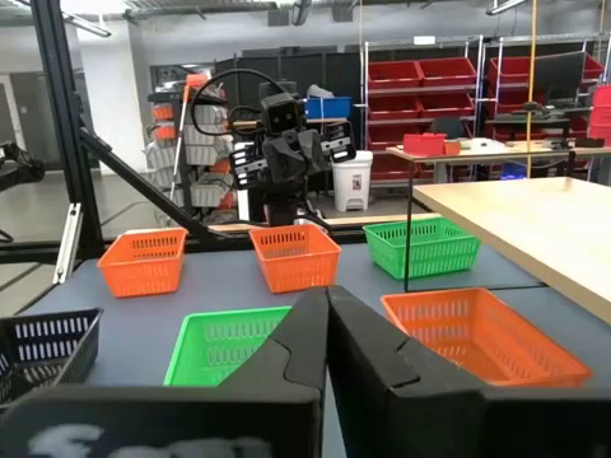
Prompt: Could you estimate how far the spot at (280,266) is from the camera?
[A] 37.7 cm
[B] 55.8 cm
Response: B

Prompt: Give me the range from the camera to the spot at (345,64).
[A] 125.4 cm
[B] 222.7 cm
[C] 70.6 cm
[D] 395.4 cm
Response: D

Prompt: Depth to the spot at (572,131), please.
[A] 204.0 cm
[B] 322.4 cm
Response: B

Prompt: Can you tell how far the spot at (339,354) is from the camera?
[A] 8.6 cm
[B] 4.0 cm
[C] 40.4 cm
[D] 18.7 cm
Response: A

